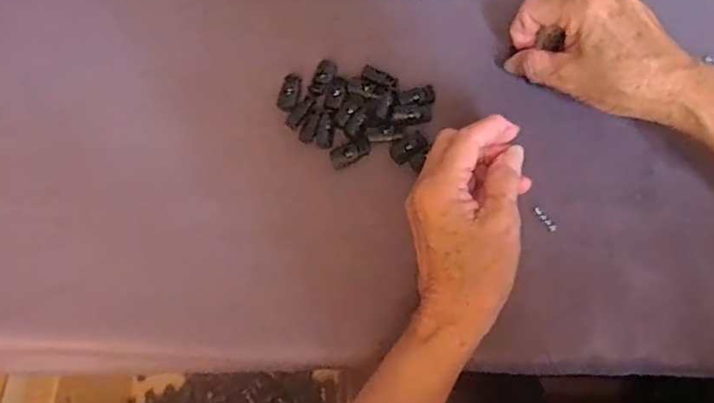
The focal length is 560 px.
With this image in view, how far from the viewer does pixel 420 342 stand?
0.31m

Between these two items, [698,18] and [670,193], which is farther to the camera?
[698,18]

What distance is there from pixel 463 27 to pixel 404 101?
0.294 feet

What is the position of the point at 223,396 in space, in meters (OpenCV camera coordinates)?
(-0.192, 0.282, 0.844)

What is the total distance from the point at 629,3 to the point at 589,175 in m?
0.12

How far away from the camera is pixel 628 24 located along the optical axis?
33.1cm

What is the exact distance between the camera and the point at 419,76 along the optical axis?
434 millimetres

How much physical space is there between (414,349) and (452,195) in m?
0.09

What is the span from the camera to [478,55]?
429 mm

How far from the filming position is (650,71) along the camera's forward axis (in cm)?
32.3

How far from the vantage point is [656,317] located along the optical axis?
34.5 cm

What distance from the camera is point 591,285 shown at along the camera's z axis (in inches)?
14.10

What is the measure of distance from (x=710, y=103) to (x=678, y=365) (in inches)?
6.28

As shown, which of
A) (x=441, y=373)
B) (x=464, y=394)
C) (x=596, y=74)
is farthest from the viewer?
(x=464, y=394)

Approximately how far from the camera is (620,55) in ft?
1.08

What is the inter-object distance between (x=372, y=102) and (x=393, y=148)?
1.55 inches

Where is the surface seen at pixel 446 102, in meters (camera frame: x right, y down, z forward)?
(0.068, -0.074, 0.411)

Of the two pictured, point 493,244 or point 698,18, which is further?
point 698,18

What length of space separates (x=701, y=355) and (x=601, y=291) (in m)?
0.07

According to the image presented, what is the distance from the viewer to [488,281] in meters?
0.31

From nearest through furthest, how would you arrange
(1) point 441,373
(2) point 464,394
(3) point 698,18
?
1. (1) point 441,373
2. (3) point 698,18
3. (2) point 464,394

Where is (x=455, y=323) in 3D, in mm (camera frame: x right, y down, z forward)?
(54, 66, 305)

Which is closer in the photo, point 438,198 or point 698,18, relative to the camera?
point 438,198
